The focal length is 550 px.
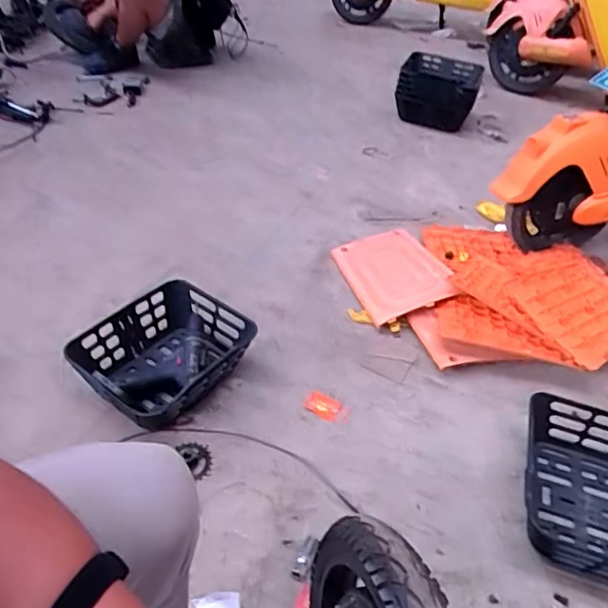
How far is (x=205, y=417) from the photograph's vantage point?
3.559ft

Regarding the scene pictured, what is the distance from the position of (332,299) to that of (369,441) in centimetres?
44.5

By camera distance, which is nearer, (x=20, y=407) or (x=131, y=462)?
(x=131, y=462)

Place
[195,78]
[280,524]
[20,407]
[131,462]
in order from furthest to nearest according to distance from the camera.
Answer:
1. [195,78]
2. [20,407]
3. [280,524]
4. [131,462]

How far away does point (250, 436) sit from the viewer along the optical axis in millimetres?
1069

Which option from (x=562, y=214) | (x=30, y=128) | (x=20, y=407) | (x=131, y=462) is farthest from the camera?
(x=30, y=128)

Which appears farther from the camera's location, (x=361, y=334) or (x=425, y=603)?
(x=361, y=334)

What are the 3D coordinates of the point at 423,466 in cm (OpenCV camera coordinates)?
(23.1, 31.2, 105.2)

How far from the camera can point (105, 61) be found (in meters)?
2.184

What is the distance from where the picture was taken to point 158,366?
1.173 metres

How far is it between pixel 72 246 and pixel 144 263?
21.5 cm

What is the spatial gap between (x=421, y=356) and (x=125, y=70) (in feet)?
5.642

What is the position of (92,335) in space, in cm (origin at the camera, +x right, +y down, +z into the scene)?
(-42.7, 6.3, 110.6)

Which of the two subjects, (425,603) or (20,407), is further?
(20,407)

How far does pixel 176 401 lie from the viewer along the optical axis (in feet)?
3.412

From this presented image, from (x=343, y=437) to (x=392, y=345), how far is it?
1.008 ft

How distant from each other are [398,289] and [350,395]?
38.4 cm

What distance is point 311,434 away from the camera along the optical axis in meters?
1.083

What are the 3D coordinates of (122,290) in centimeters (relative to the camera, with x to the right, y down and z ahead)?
(-44.6, -3.3, 134.4)

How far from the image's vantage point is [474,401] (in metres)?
1.189

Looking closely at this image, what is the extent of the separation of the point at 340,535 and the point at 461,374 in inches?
26.89

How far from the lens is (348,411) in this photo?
113.5 centimetres

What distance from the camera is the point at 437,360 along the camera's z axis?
1.261m
